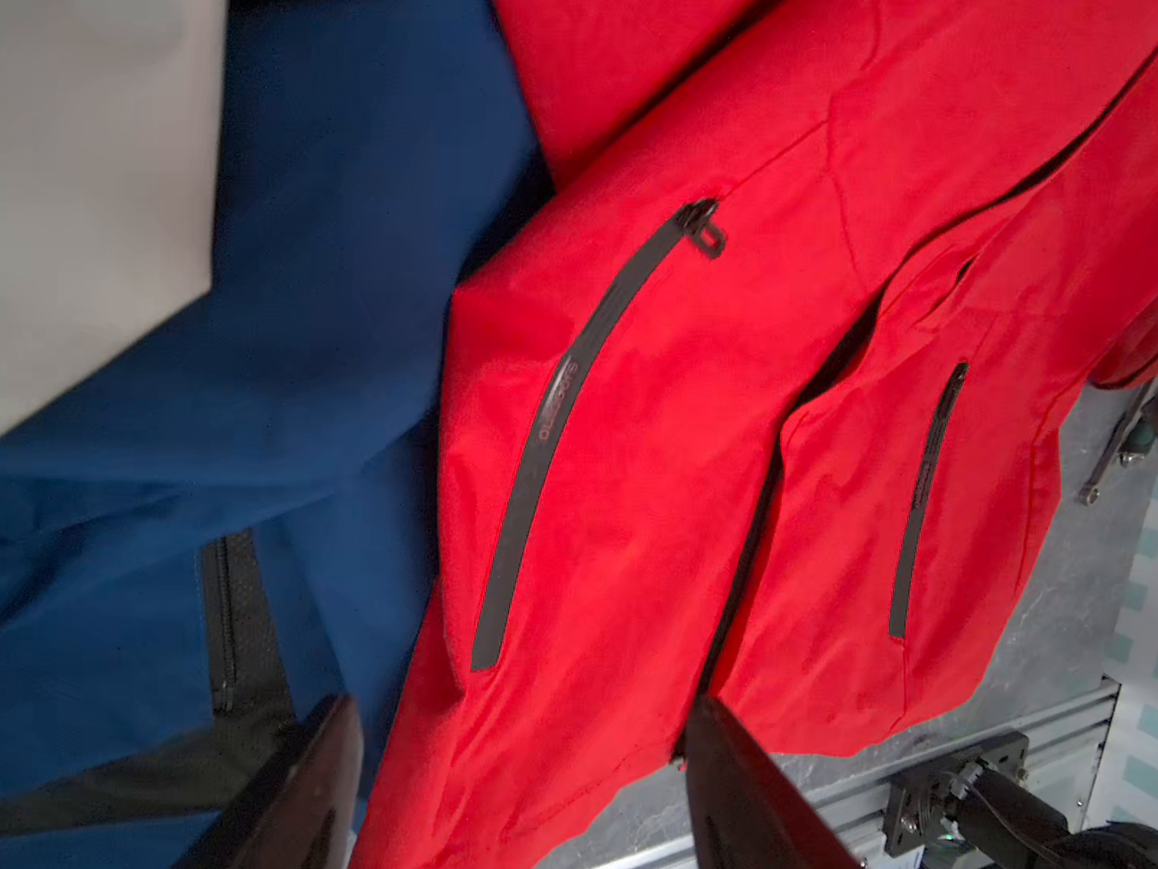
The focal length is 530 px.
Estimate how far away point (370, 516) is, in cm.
16.0
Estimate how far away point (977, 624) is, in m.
0.382
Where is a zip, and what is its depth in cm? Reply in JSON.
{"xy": [961, 371], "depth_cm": 32.8}
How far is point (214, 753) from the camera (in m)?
0.210
